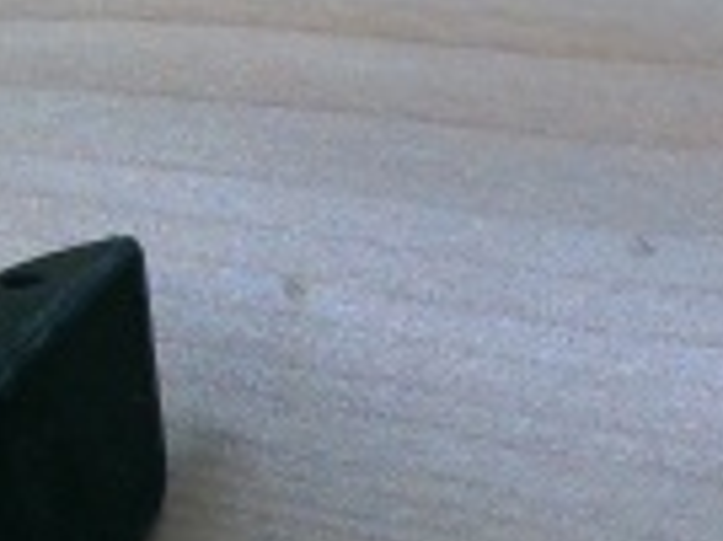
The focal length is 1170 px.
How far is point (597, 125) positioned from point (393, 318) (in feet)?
0.096

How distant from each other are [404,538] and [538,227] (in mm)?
32

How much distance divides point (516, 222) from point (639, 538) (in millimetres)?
33

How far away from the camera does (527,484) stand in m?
0.101

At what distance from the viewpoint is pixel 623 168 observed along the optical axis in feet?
0.374

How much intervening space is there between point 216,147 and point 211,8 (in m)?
0.018

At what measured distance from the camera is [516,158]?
4.56 inches

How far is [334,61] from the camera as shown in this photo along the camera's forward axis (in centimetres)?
12.3

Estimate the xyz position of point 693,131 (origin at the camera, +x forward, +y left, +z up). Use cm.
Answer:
(11.5, -3.4, 1.4)

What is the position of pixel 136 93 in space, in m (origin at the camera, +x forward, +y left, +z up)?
(0.124, 0.023, 0.018)

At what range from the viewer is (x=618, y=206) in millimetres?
112

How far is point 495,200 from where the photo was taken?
11.4cm

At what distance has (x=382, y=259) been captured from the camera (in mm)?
112

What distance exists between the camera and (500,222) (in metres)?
0.113

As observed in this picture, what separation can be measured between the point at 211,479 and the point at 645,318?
0.042 m

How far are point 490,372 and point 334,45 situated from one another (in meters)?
0.041

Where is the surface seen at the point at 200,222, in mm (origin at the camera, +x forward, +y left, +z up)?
(116, 15, 5)

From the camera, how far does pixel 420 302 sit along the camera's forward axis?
110 mm
